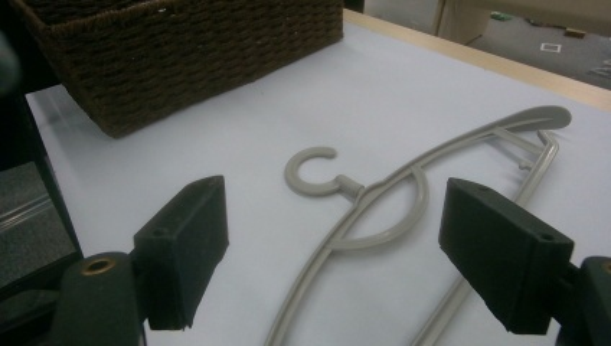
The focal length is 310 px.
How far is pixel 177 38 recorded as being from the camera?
33.9 cm

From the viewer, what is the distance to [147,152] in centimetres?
33.4

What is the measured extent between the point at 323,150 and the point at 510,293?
9.84 inches

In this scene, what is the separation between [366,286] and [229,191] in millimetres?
147

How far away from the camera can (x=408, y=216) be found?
0.806ft

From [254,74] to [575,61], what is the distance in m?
2.032

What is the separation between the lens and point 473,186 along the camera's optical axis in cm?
9.2

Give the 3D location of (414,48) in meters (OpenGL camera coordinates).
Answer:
(0.167, 0.191, -0.473)

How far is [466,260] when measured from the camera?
89mm

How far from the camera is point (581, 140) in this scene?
12.18 inches

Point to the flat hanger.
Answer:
(389, 209)

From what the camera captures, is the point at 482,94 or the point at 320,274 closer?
the point at 320,274

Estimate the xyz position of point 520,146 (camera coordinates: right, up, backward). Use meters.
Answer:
(0.201, 0.026, -0.288)

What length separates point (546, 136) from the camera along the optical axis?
0.288 metres

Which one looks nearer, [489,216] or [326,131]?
[489,216]

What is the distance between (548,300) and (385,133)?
0.277 m

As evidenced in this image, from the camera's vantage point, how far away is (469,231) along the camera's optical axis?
8.8 cm
